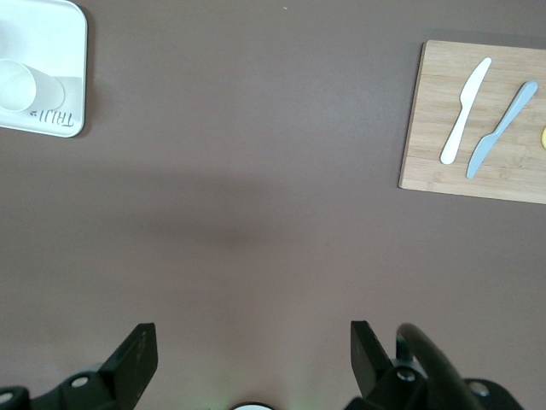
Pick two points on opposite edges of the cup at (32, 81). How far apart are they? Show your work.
Physical size ≈ 6.1 cm
Endpoints: (32, 67), (32, 108)
Size in the image = 108 - 67 = 41 px
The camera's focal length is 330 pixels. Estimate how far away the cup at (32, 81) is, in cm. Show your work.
Depth = focal length · physical size / size in the image = 330 · 6.1 / 41 = 49.1 cm
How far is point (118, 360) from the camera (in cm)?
11.7
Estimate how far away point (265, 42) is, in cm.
54.2
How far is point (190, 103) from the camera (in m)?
0.568
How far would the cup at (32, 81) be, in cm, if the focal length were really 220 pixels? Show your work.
Depth = focal length · physical size / size in the image = 220 · 6.1 / 41 = 32.7 cm
